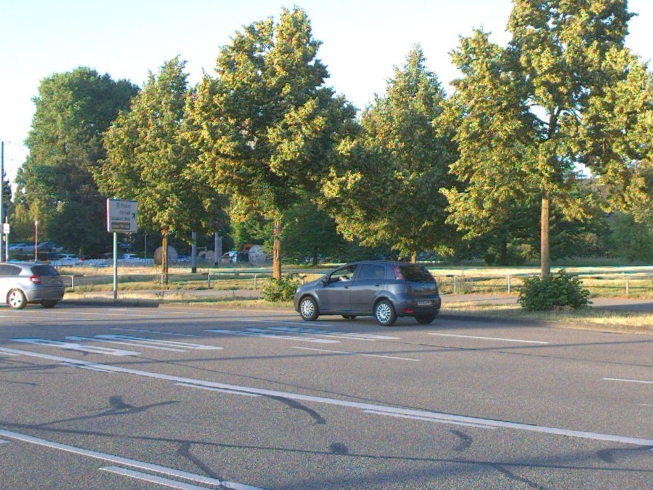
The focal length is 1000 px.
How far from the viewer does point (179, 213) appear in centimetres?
4470

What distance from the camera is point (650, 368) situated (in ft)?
46.7

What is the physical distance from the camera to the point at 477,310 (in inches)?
1065

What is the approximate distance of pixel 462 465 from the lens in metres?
7.37

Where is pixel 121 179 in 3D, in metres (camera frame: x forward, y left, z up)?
(44.90, 9.21, 2.81)

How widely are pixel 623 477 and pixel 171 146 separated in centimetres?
3771

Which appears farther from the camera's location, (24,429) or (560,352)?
(560,352)

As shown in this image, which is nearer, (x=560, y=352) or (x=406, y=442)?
(x=406, y=442)

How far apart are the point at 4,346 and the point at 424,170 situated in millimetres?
25367

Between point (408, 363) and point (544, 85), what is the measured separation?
12.4 meters

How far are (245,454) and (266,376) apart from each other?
511cm

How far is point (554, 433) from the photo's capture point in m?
8.86

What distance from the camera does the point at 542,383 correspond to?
12341mm

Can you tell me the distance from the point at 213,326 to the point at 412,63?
20.5 metres

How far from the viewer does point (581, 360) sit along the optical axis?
50.8 feet

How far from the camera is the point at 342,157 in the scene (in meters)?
32.0

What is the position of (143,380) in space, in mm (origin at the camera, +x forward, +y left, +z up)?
(12320, 2247, -1588)

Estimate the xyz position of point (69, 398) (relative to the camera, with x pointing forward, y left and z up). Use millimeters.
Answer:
(10721, 2748, -1558)

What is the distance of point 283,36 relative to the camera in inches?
1311

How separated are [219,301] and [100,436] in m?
25.7

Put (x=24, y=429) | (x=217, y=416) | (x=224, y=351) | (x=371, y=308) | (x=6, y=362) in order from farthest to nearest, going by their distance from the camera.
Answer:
(x=371, y=308), (x=224, y=351), (x=6, y=362), (x=217, y=416), (x=24, y=429)

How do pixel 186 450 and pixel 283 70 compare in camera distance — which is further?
pixel 283 70

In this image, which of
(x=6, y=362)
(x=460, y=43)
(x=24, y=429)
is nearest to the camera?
(x=24, y=429)
